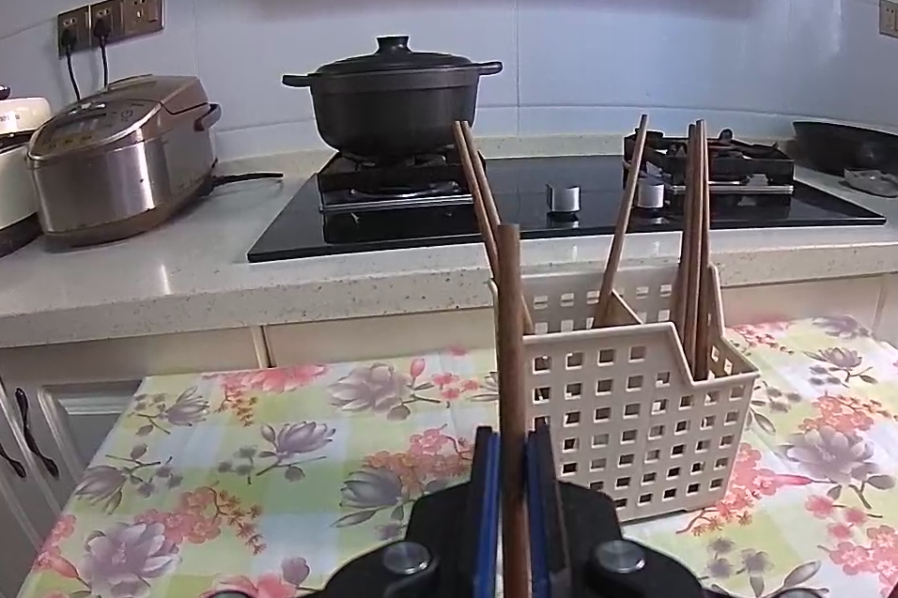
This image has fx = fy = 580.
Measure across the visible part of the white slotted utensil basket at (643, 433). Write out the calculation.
True size ~ 15.9 cm
Opposite edges: (635, 270), (647, 517)
Size in the image = sqrt((647 - 635)**2 + (517 - 270)**2) = 247 px
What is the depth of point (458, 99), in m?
0.707
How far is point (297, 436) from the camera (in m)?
0.443
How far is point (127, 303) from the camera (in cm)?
47.1
